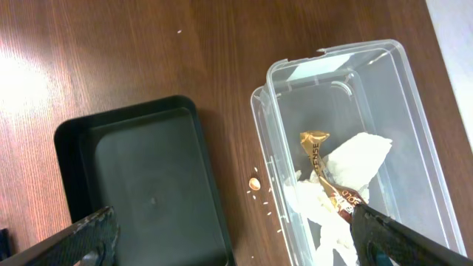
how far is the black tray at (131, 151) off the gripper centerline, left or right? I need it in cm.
15.5 to the left
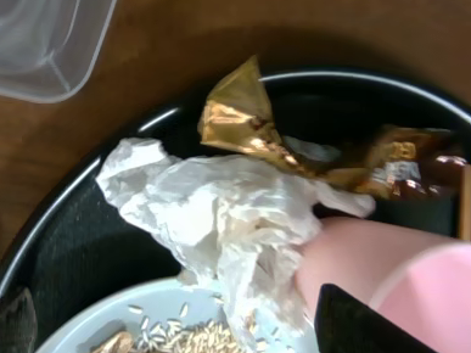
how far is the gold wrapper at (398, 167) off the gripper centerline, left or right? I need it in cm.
11.6 to the right
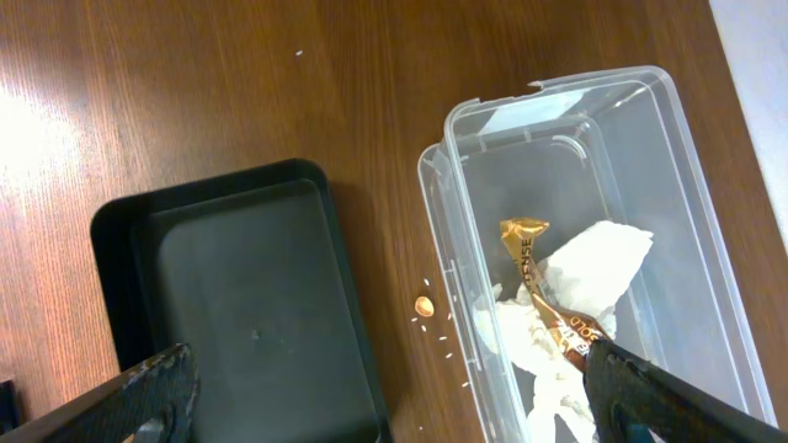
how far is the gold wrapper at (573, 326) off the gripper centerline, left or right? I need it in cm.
15.0 to the right
